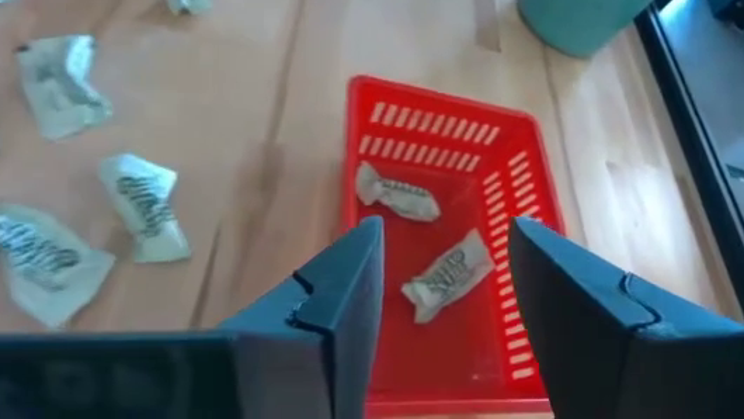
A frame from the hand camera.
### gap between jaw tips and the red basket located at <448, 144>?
It's 162 millimeters.

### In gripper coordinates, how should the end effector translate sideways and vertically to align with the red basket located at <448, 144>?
To center the red basket located at <448, 144> on the tool axis, the gripper moves 10 millimeters right and 28 millimeters down.

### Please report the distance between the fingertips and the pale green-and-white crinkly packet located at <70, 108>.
Around 212 millimeters to the pale green-and-white crinkly packet located at <70, 108>.

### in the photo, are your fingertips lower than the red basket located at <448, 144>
Yes.

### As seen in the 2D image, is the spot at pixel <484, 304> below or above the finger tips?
The spot at pixel <484, 304> appears below the finger tips in the 2D image.

